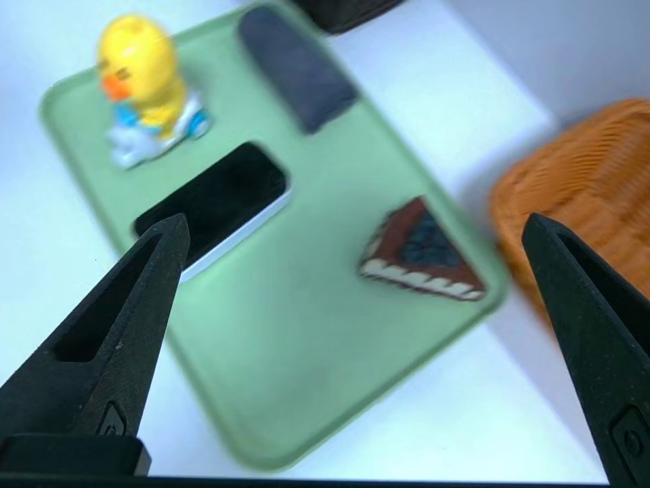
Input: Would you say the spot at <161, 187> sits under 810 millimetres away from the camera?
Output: yes
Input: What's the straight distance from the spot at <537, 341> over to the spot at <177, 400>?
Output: ~293 millimetres
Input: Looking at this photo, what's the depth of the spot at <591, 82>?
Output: ~404 millimetres
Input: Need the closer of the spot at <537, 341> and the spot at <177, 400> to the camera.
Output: the spot at <177, 400>
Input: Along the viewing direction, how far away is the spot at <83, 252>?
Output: ~347 millimetres
